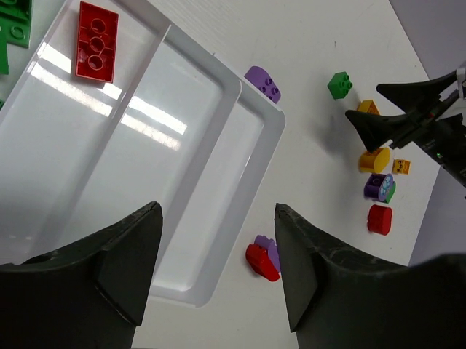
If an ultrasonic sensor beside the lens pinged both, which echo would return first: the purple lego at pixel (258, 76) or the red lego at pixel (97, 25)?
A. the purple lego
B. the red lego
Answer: B
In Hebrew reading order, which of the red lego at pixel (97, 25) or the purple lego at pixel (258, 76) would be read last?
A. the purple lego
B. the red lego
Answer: B
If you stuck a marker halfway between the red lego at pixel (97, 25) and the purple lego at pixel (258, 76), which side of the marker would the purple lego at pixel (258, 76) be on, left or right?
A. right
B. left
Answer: A
